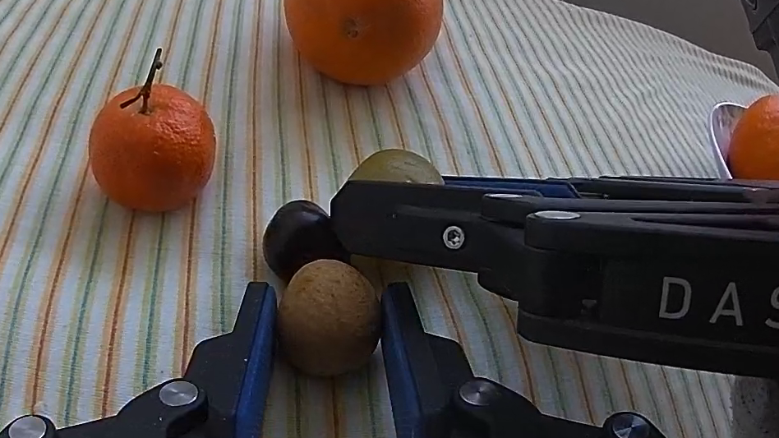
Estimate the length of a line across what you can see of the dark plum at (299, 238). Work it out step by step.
Real size ≈ 1.9 cm
Opposite edges: (262, 251), (331, 227)
Size in the image = √((331 − 262)² + (251 − 227)²) = 73 px
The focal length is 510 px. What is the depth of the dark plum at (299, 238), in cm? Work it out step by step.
Distance from the camera = focal length × real size / size in the image = 510 × 1.9 / 73 = 13.3 cm
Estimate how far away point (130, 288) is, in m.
0.124
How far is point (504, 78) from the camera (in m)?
0.229
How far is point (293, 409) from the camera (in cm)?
11.2
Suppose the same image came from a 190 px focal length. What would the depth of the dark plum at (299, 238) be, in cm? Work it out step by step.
Distance from the camera = focal length × real size / size in the image = 190 × 1.9 / 73 = 4.9 cm
